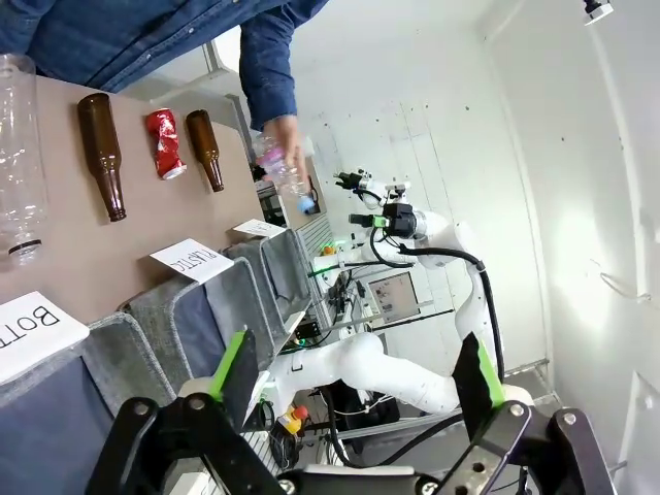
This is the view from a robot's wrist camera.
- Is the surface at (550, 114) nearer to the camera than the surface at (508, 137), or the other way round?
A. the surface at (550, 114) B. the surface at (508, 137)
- A
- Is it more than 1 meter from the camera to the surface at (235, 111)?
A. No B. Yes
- B
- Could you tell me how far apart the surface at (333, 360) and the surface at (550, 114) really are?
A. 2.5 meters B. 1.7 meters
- A
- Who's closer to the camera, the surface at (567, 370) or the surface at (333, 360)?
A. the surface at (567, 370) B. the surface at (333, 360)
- B
